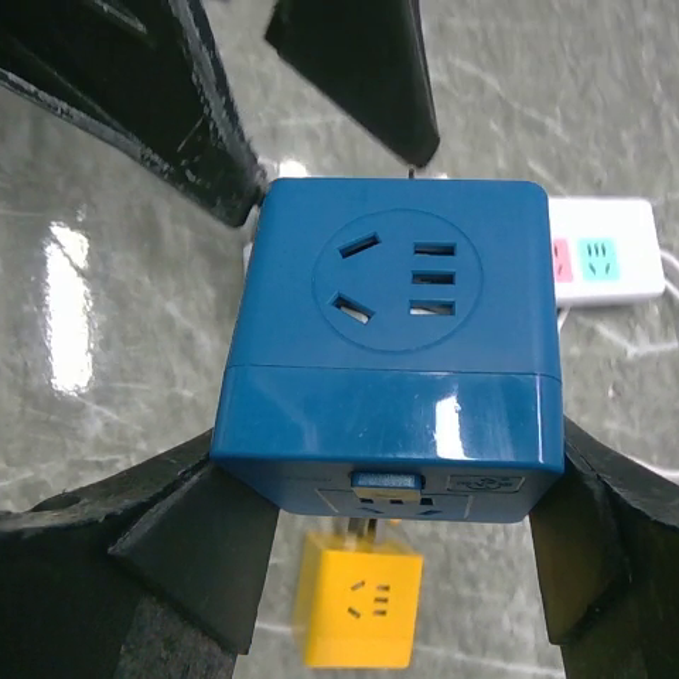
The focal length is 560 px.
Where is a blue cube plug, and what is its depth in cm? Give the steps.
Location: (392, 388)
Endpoints: (231, 348), (557, 351)
Apparent span = sqrt((557 - 231)**2 + (351 - 348)**2) = 326 px
Physical span ~ 5.7 cm
Depth = focal length * physical span / apparent span = 560 * 5.7 / 326 = 9.8 cm
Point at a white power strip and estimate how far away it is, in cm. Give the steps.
Location: (606, 251)
Endpoints: (603, 198), (610, 305)
Apparent span = sqrt((610 - 603)**2 + (305 - 198)**2) = 107 px
Physical span ~ 8.2 cm
Depth = focal length * physical span / apparent span = 560 * 8.2 / 107 = 42.9 cm
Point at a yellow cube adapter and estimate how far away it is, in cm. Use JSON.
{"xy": [358, 590], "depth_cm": 29.7}
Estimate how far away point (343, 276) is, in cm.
10.4
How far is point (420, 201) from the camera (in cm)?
11.3
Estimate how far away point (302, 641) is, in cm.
29.8
